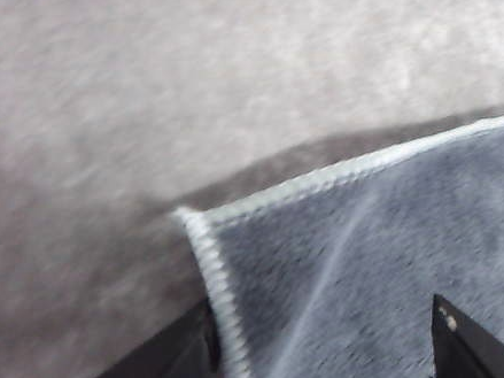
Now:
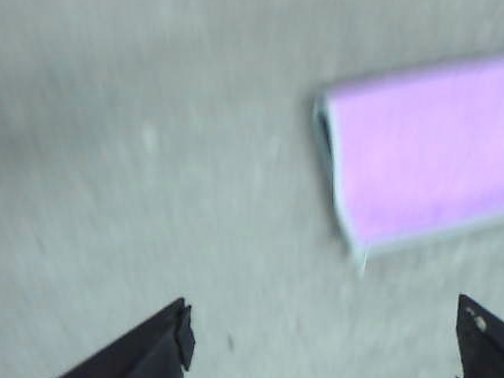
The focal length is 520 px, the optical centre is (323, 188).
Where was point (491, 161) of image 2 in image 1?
out of view
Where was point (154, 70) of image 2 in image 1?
out of view
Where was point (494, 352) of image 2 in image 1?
on the gripper
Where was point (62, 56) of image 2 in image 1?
out of view
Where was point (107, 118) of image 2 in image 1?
out of view
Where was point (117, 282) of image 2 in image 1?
out of view
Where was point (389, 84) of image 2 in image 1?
out of view
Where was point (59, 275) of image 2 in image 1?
out of view
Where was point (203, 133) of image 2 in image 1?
out of view
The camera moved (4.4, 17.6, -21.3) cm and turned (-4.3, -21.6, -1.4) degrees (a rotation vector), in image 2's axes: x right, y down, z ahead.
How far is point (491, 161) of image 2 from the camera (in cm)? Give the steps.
Same point in image 1: out of view, so can't triangulate
Estimated depth ≈ 37.8 cm
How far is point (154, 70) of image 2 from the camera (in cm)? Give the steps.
Same point in image 1: out of view, so can't triangulate
Estimated depth ≈ 32.3 cm
